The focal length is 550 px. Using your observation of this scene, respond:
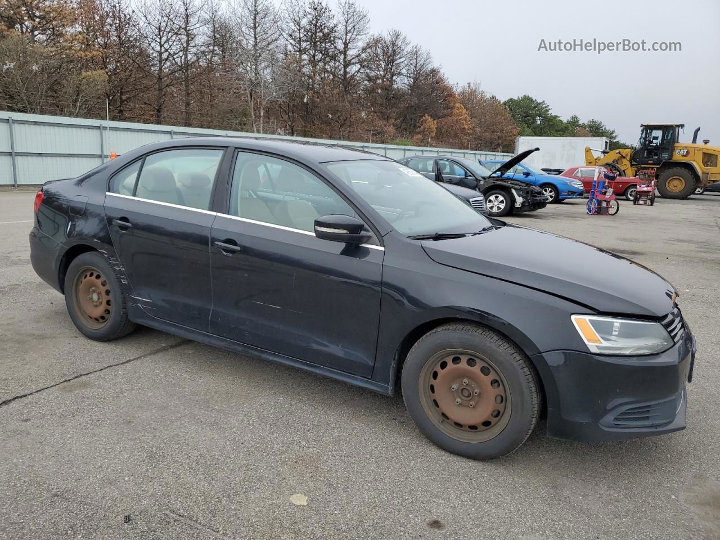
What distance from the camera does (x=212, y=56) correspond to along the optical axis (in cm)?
3681

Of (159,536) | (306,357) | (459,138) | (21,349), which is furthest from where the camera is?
(459,138)

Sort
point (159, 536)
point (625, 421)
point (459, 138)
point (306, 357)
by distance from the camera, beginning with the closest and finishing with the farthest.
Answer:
1. point (159, 536)
2. point (625, 421)
3. point (306, 357)
4. point (459, 138)

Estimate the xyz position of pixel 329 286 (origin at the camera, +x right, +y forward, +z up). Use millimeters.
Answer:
(-168, 3016, -91)

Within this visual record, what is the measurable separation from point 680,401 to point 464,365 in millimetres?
1065

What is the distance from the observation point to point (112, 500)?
92.7 inches

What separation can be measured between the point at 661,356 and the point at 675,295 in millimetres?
703

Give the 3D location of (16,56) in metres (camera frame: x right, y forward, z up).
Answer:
(-13.95, 22.36, 8.67)

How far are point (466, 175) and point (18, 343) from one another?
12058 millimetres

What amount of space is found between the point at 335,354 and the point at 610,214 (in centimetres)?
1597

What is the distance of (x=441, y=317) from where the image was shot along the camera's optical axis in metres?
2.72

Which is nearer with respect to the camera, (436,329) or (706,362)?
(436,329)

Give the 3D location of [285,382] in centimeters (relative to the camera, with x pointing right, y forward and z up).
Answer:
(-49, 361, -74)

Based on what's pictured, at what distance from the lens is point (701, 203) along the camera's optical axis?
23797 mm

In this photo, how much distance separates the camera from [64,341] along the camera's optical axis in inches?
163

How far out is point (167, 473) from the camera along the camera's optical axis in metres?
2.55

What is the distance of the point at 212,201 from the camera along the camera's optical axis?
3520 mm

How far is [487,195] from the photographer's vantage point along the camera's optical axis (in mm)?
14836

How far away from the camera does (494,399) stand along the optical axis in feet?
8.70

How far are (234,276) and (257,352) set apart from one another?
1.59 ft

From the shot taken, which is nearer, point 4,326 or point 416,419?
point 416,419

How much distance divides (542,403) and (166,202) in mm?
2667

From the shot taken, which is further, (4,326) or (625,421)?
(4,326)
